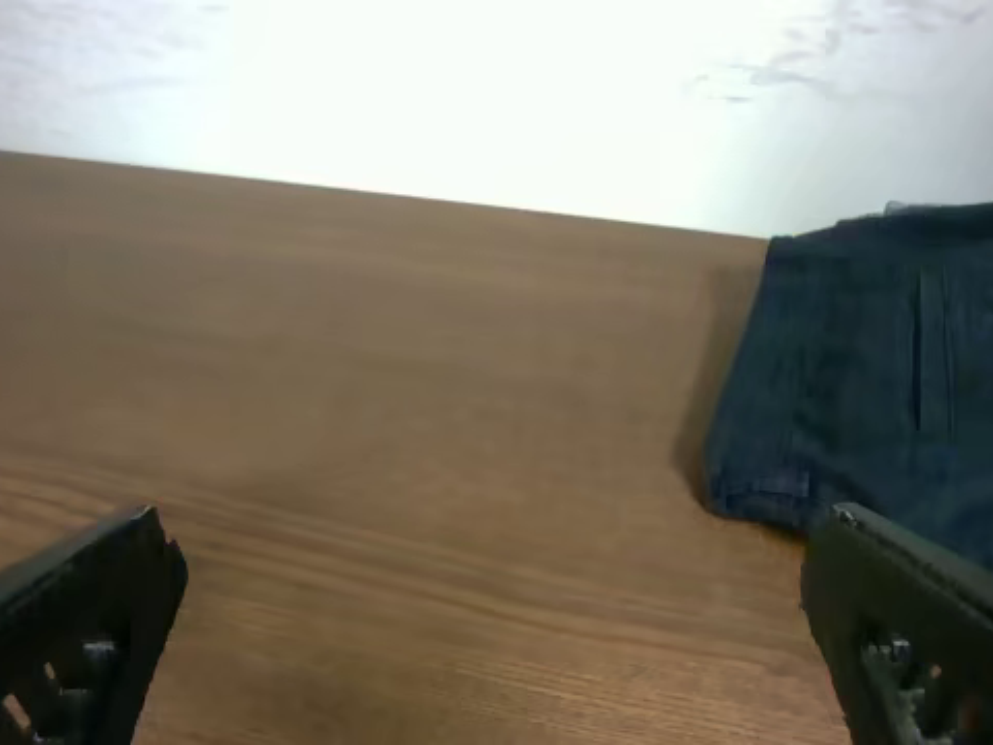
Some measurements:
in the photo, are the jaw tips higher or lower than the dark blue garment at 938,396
Lower.

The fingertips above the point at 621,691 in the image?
Yes.

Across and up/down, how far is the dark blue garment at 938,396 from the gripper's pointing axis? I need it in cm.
20.1 centimeters to the right, then 6.4 centimeters down.

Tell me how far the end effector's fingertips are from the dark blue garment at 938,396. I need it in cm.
28.9 centimeters.

